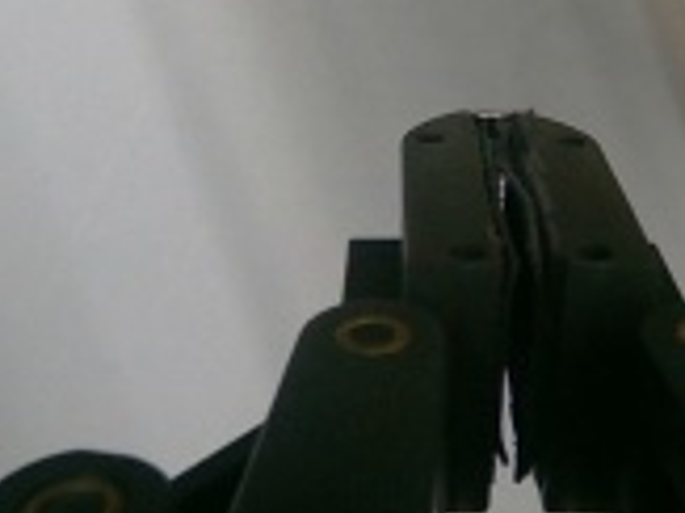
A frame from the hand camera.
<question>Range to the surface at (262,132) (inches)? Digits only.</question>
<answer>11.1</answer>
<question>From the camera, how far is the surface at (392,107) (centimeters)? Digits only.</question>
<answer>28.4</answer>
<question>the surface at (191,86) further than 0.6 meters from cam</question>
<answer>no</answer>
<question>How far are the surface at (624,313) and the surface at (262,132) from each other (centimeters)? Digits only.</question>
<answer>21.1</answer>
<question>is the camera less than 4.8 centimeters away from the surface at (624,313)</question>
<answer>no</answer>
